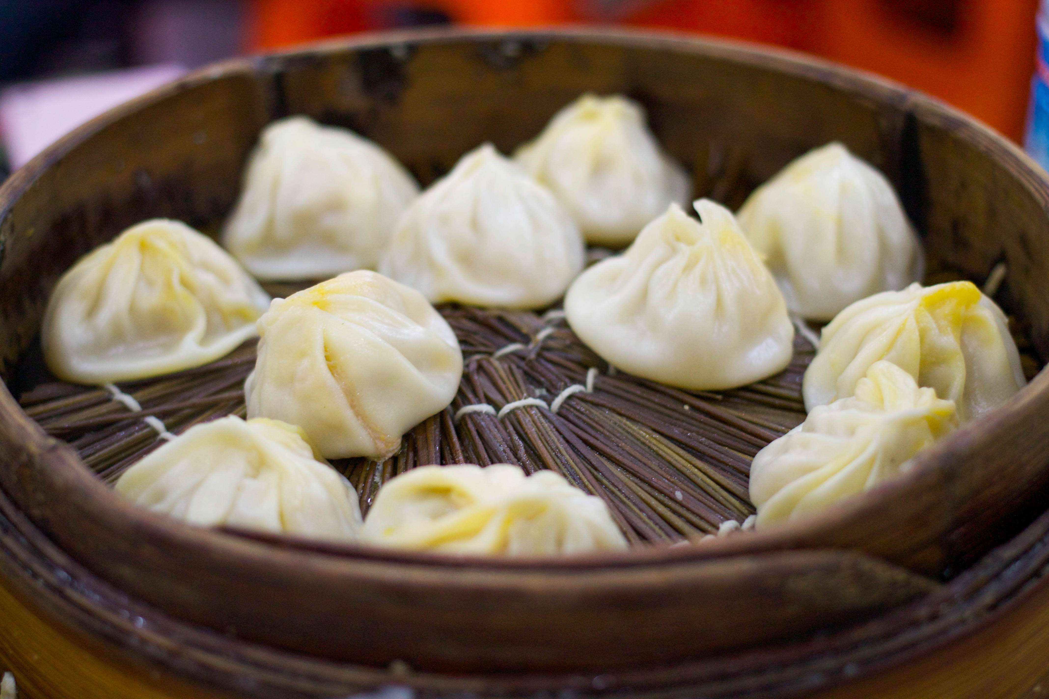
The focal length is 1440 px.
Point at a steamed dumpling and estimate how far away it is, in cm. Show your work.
Pixel: (490, 514)
Edges: (372, 507), (614, 522)
Apparent size = √((614 − 372)² + (522 − 507)²) = 242 px
Actual size ≈ 4.8 cm
Depth = focal length × actual size / apparent size = 1440 × 4.8 / 242 = 28.6 cm
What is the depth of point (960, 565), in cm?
28.2
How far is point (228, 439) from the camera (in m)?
0.310
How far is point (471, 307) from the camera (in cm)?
39.2
